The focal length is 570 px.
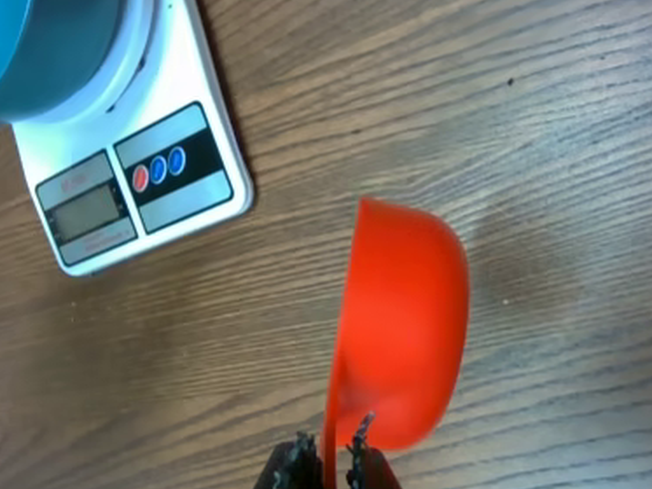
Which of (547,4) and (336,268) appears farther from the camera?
(336,268)

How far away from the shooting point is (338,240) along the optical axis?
0.296 meters

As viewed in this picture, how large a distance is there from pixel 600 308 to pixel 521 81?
10.6 cm

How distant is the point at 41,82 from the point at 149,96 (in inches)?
2.31

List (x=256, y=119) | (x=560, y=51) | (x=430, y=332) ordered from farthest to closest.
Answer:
(x=256, y=119)
(x=560, y=51)
(x=430, y=332)

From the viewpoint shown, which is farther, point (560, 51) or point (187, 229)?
point (187, 229)

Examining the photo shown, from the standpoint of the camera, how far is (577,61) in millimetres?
241

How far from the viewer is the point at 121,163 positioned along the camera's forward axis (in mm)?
333

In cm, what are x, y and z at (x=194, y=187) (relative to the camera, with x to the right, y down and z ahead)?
(-7.1, -3.1, 31.4)

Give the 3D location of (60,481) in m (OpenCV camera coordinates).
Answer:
(-0.191, 0.171, 0.406)

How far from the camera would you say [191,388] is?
34.7 cm

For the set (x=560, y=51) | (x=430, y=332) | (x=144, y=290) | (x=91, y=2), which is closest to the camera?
(x=430, y=332)

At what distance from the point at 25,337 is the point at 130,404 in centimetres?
10.6

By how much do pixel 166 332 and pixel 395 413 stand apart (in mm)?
261

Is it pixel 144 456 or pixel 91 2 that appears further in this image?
pixel 144 456

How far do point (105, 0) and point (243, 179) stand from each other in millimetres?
106

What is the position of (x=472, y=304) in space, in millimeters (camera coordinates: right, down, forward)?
(70, 29, 266)

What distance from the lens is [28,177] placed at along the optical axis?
0.367m

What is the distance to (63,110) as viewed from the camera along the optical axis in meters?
0.317

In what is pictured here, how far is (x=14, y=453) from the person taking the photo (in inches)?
16.85

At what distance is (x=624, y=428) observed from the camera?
0.238 meters

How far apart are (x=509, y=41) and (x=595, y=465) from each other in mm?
193

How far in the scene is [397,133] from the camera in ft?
0.914
